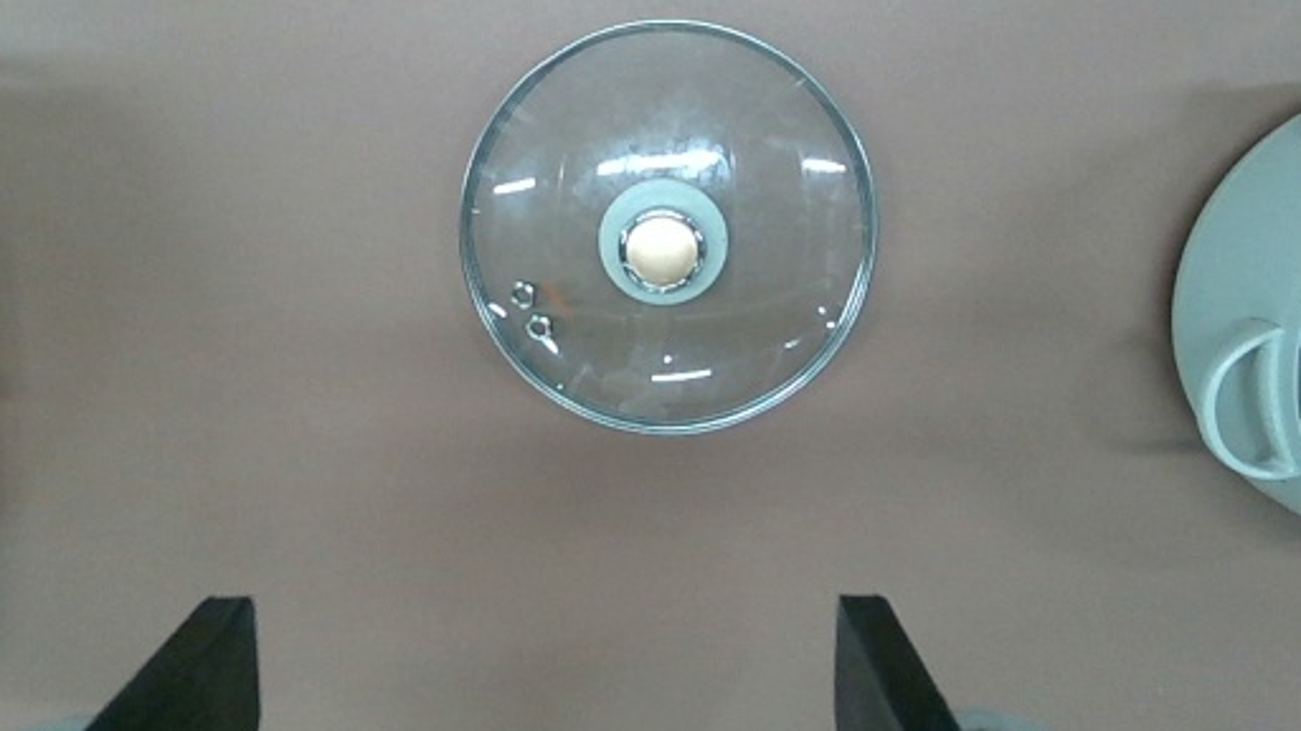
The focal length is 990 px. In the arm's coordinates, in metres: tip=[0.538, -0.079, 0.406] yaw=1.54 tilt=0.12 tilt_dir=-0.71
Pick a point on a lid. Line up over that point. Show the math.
Lid: at (668, 191)
Spot straight below the gripper: (645, 231)
Error right in the image ≈ 0.012 m
Error up in the image ≈ 0.021 m
Image right, in the arm's axes = (cos(yaw), sin(yaw)) = (cos(1.54), sin(1.54)) = (0.031, 1.000)
Image up, in the arm's axes = (-sin(yaw), cos(yaw)) = (-1.000, 0.031)
Move = error right · image right + error up · image up = 0.012 · (0.031, 1.000) + 0.021 · (-1.000, 0.031) = (-0.021, 0.013) m
Goal = tip + move = (0.538, -0.079) + (-0.021, 0.013) = (0.517, -0.066) m
Length of the move = √((-0.021)² + 0.013²) = 0.025 m
Lined up to begin with (within 0.02 m)? 0.025 ≥ 0.02, so no
